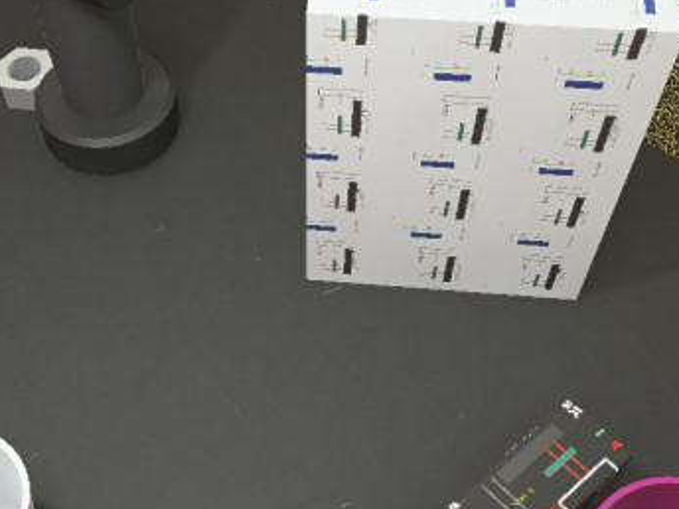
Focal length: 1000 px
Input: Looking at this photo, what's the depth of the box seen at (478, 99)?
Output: Roughly 49.6 centimeters from the viewpoint.
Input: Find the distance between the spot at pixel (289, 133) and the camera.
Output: The camera is 70.1 centimeters from the spot at pixel (289, 133).
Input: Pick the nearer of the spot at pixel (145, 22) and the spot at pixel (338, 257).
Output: The closer one is the spot at pixel (338, 257).
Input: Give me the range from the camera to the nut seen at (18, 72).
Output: Its depth is about 71.9 centimeters.
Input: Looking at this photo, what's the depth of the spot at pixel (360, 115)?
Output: Roughly 51.0 centimeters from the viewpoint.
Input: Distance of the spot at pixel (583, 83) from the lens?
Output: Somewhere near 48.4 centimeters.
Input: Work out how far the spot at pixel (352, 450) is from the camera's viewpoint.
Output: The camera is 55.9 centimeters from the spot at pixel (352, 450).
